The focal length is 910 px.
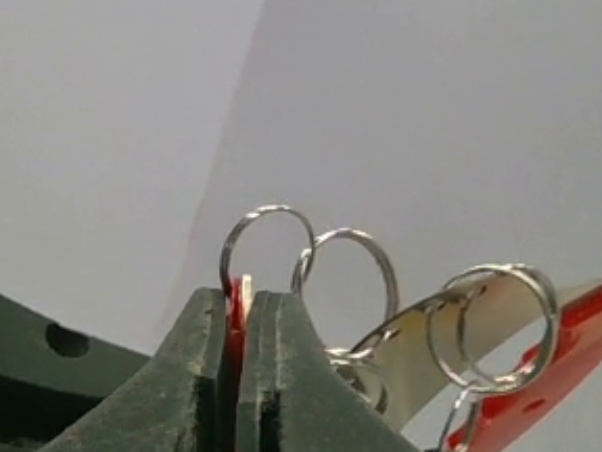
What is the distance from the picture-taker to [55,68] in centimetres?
76.7

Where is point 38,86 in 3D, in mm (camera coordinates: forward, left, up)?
(761, 223, 118)

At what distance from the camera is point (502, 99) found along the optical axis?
77.2 cm

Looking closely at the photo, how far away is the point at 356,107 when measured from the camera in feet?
2.82

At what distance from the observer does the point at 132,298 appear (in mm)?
961

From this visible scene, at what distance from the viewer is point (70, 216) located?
848 mm

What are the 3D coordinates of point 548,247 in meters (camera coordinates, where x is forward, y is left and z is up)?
(0.752, -0.204, -0.018)

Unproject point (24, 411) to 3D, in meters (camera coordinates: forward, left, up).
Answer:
(0.162, 0.049, -0.033)

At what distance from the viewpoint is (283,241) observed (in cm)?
91.6

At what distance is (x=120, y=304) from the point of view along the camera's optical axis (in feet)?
3.12

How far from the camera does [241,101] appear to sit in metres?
0.94

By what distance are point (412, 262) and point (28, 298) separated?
36.0 centimetres

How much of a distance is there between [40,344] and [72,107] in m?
0.66

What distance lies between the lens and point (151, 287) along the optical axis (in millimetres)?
980

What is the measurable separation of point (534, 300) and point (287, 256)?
0.74 m

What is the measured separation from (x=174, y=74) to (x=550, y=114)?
1.176 feet

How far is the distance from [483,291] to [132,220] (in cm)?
76.8
